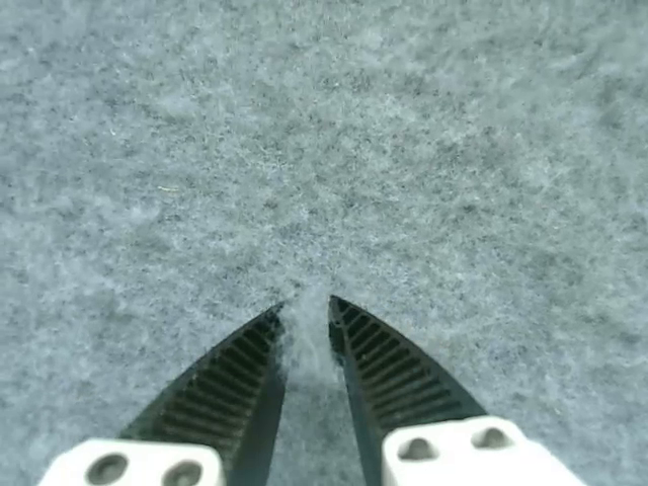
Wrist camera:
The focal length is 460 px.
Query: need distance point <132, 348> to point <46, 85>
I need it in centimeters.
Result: 8.9
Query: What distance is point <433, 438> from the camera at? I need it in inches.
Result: 3.1
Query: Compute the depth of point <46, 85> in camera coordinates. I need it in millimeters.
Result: 148
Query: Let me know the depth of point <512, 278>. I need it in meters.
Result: 0.133
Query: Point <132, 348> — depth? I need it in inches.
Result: 5.4
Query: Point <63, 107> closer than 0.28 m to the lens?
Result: Yes.
